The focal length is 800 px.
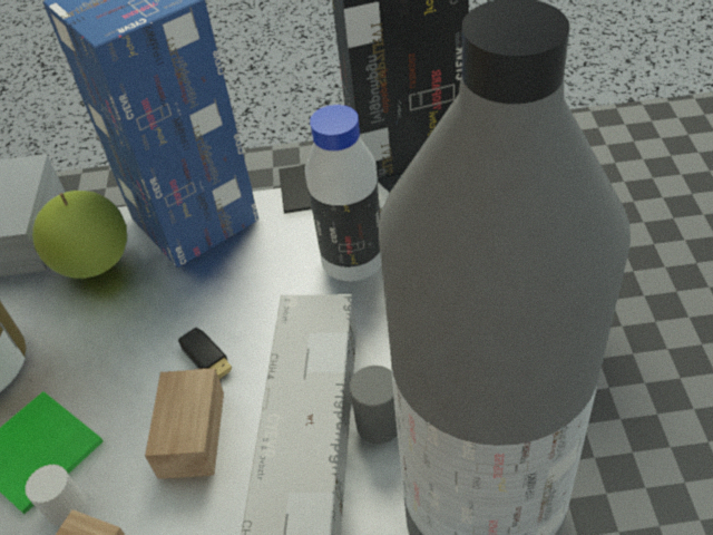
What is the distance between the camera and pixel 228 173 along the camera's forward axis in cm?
58.4

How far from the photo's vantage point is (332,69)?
202.1 cm

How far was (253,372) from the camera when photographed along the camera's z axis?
53.4cm

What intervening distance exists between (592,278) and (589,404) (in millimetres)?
88

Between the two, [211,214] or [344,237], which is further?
[211,214]

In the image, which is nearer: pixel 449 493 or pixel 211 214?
pixel 449 493

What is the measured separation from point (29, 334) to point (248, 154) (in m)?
0.23

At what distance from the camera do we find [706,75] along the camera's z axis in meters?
1.88

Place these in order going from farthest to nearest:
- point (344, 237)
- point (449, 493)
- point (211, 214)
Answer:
point (211, 214)
point (344, 237)
point (449, 493)

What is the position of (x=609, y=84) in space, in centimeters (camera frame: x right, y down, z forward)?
(60.2, -43.6, 188.8)

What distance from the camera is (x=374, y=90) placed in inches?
23.27

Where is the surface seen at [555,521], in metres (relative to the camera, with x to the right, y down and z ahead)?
(0.096, 0.123, 0.387)

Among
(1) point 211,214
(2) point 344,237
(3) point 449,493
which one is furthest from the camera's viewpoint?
(1) point 211,214

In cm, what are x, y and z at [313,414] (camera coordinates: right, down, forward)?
(-2.4, 8.4, 46.2)

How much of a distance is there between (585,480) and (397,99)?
0.997 ft

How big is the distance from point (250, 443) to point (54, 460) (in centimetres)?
11.9

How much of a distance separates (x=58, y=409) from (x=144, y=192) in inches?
6.04

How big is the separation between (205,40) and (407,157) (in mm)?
200

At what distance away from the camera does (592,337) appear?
276 mm

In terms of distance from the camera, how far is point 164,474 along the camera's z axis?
0.48 metres

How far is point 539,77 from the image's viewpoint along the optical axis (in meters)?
0.22

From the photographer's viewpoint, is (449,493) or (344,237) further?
(344,237)

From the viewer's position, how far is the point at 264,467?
44.2cm
